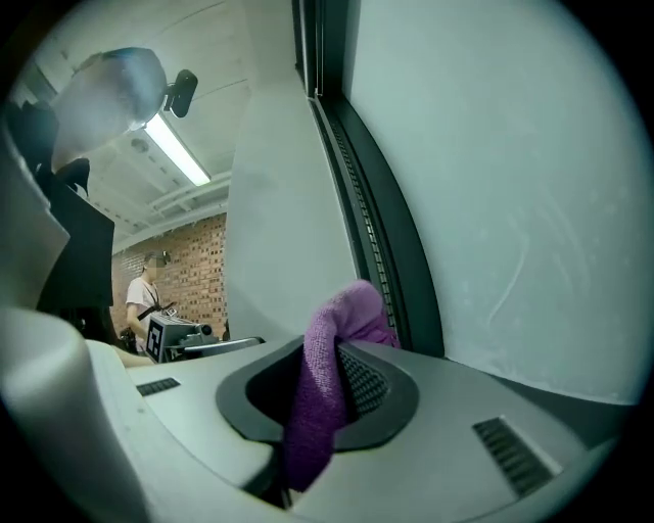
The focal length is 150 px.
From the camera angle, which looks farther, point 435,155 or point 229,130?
point 229,130

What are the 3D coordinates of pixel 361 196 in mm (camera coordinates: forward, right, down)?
(245, 57, -107)

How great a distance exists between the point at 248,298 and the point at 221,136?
2.995 metres

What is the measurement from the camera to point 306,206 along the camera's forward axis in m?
0.340

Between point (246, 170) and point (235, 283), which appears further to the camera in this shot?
point (246, 170)

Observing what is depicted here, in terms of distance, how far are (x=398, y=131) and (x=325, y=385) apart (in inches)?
13.31

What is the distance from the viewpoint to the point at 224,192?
8.153ft

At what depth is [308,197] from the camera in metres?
0.344

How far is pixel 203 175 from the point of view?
2.165 meters

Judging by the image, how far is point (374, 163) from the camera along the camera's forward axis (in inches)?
10.02

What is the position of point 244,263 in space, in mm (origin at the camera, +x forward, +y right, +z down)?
(319, -183, 6)

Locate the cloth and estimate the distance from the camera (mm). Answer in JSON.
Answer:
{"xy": [329, 368], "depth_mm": 84}

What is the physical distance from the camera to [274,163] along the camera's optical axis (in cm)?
36.5

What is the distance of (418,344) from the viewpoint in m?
0.194

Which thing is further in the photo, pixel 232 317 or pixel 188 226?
pixel 188 226

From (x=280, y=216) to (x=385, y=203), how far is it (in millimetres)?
226

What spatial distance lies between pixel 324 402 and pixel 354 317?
0.199 ft

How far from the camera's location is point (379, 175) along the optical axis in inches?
9.82
